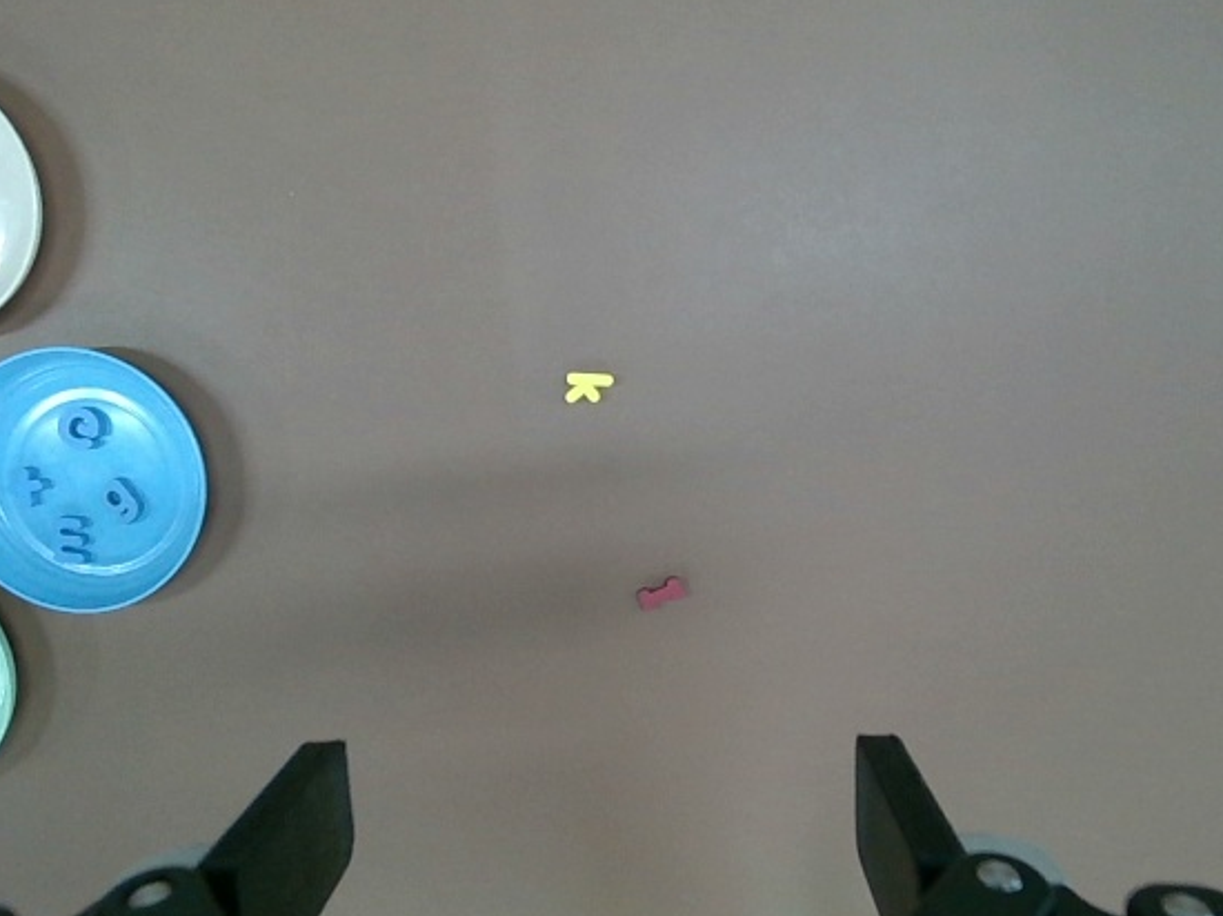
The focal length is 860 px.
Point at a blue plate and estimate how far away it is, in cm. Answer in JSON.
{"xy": [72, 463], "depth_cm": 64.5}
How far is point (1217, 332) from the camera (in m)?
0.614
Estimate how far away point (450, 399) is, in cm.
63.7
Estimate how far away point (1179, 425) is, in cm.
62.4
